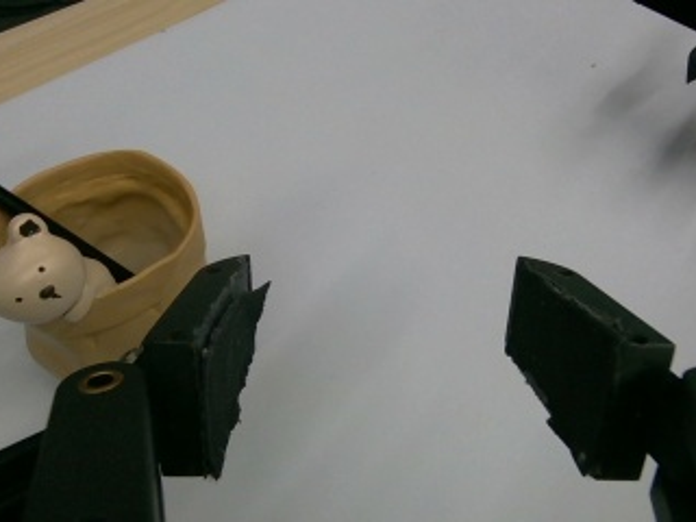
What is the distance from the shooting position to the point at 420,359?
0.247m

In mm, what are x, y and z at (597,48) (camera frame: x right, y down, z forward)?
(229, -195, 433)

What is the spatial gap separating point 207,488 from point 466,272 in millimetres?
178

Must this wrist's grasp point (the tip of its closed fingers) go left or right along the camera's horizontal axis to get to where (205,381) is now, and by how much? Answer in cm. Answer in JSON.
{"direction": "left", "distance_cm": 3.0}

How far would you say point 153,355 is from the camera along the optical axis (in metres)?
0.068

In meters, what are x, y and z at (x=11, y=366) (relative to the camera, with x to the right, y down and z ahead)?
(-0.156, 0.049, 0.213)

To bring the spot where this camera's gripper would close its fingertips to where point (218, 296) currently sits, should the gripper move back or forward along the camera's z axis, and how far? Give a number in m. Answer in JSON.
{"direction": "back", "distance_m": 0.030}

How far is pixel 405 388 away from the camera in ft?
0.780

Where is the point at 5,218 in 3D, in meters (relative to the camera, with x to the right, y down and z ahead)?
(-0.127, -0.016, 0.171)

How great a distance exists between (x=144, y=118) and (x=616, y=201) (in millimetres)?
327

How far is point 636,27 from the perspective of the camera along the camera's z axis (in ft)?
1.523

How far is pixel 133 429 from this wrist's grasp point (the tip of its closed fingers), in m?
0.067

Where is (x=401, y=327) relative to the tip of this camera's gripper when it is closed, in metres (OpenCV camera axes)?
(0.020, 0.029, 0.143)

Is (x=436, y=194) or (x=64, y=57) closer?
(x=436, y=194)

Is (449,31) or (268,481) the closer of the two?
(268,481)

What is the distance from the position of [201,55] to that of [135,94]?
0.061 meters

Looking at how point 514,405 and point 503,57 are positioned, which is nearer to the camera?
point 514,405

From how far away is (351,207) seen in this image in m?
0.293

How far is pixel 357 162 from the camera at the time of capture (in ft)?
1.029

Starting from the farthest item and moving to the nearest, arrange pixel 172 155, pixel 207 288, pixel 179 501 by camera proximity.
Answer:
pixel 172 155 → pixel 179 501 → pixel 207 288

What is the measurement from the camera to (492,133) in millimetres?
350

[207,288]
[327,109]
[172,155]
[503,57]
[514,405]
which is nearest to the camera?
[207,288]

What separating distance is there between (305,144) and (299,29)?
130 millimetres

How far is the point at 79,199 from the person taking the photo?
194 millimetres

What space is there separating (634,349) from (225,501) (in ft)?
0.602

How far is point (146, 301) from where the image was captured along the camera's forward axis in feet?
0.568

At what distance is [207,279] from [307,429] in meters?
0.150
